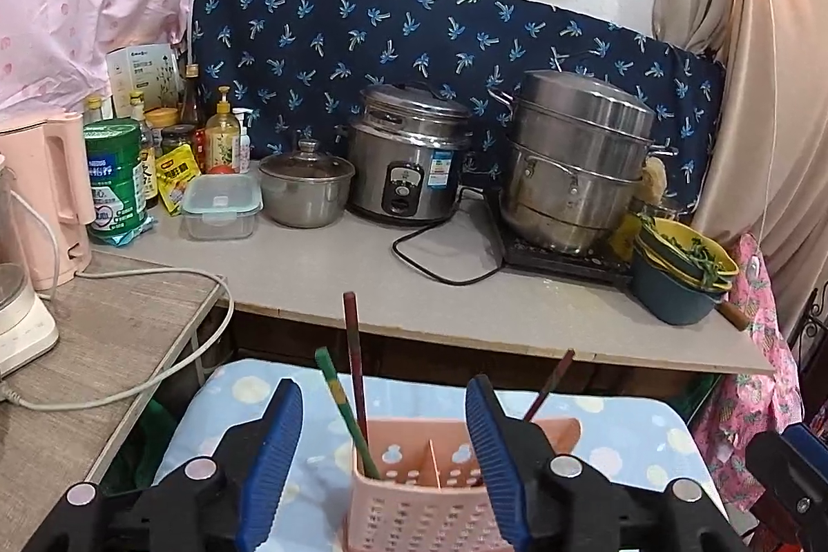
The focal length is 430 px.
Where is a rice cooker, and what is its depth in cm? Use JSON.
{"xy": [409, 159], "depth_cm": 77.4}
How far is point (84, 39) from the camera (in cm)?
58.7
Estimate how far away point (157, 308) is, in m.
0.50
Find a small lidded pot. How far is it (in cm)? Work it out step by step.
Location: (305, 183)
Endpoints: (259, 171), (347, 197)
Span in pixels = √((347 − 259)² + (197 − 171)²) = 92 px
Actual span ≈ 17.4 cm
Depth = focal length × actual span / span in pixels = 430 × 17.4 / 92 = 81.3 cm
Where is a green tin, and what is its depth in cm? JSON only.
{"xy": [115, 179], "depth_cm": 59.7}
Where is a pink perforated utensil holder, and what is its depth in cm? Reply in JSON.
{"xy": [422, 501], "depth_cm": 26.1}
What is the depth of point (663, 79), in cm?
84.8
